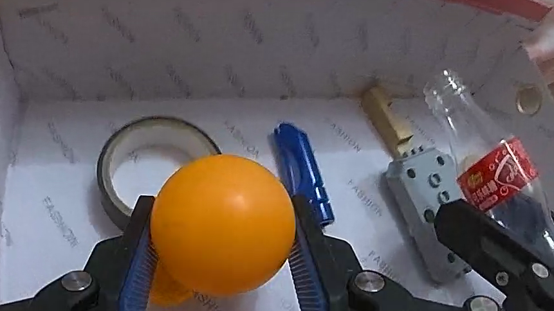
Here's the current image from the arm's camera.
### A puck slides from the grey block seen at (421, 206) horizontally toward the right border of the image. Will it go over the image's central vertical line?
no

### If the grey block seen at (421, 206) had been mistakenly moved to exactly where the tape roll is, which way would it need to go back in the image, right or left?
right

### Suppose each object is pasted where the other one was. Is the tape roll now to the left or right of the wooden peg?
right

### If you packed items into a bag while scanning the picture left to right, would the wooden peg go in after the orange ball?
yes

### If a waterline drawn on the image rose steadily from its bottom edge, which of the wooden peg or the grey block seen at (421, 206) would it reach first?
the grey block

